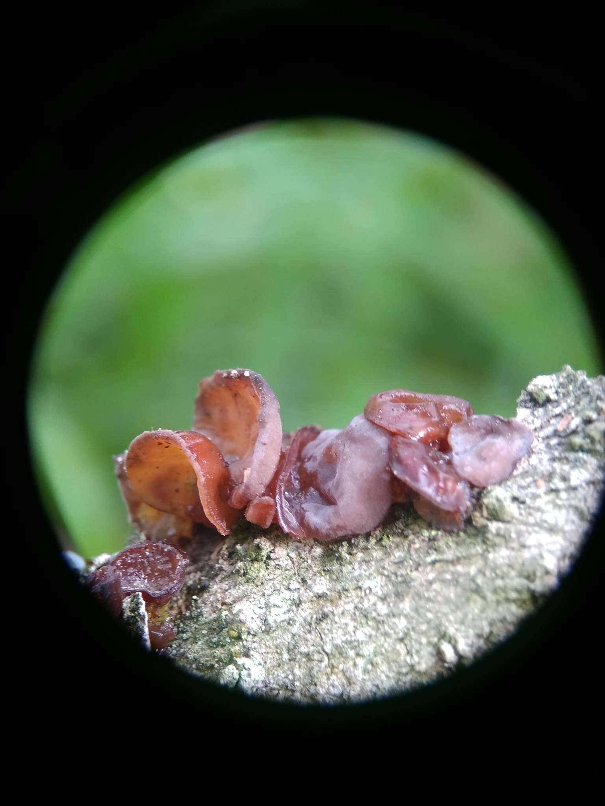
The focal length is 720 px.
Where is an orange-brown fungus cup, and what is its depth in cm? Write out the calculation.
Pixel: (240, 429)
Edges: (226, 371), (258, 495)
Span in the image = √((258 − 226)² + (495 − 371)²) = 128 px
Physical span ≈ 1.2 cm
Depth = focal length × physical span / span in the image = 720 × 1.2 / 128 = 6.8 cm
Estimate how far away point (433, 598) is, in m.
0.058
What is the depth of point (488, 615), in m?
0.056
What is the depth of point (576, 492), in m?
0.057
